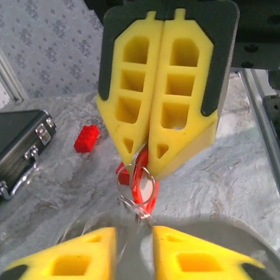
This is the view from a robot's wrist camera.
Input: Is the fingertip distance to the red key at (x=143, y=179) shorter than 4 cm? Answer in JSON.
Output: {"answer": true}
